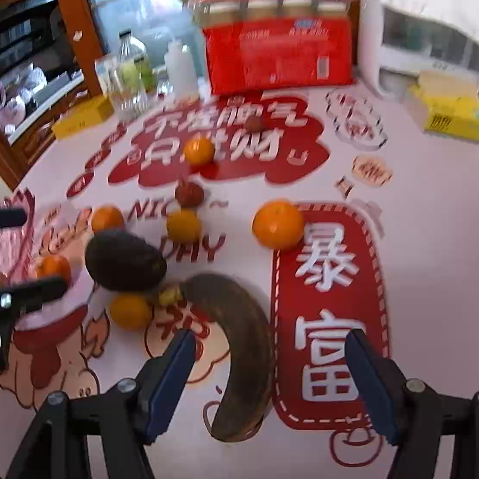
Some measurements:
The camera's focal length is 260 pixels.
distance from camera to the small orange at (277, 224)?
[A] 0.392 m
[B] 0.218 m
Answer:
B
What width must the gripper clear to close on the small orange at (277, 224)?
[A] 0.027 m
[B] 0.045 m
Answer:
B
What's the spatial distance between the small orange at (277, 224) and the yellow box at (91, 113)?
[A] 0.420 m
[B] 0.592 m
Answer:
B
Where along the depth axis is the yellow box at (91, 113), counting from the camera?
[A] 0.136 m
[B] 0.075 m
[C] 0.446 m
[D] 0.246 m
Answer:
C
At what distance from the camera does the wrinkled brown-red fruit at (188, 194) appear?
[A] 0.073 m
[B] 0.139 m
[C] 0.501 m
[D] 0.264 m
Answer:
D
